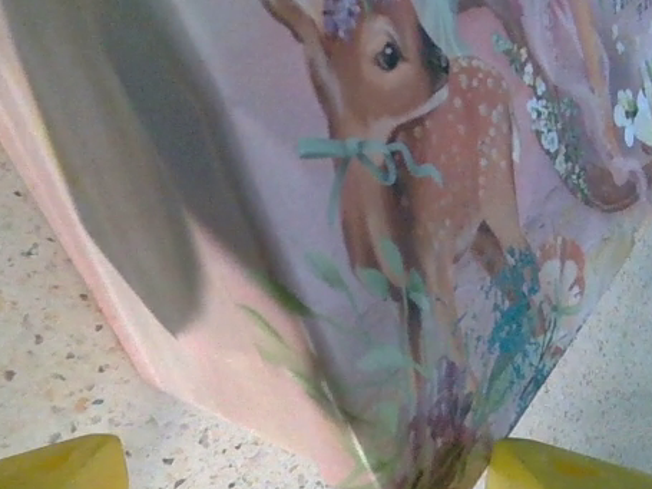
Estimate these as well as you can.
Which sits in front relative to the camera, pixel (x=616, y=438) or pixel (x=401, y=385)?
pixel (x=401, y=385)

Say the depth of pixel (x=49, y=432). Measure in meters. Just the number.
0.126

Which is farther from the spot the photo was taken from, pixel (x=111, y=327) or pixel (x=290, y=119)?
pixel (x=111, y=327)

